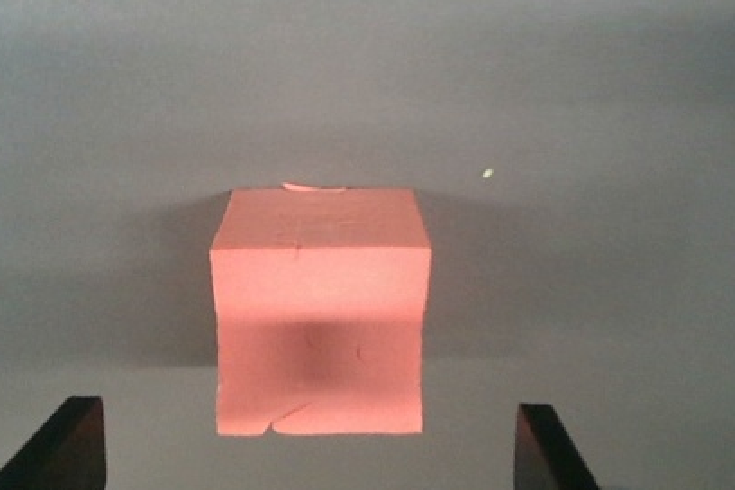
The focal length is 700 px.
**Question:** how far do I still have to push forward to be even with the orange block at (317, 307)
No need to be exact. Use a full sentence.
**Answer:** Measured along the approach axis, the fingertips are short of the orange block at (317, 307) by 3 centimetres.

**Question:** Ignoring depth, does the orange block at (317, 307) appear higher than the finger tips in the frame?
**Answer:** Yes.

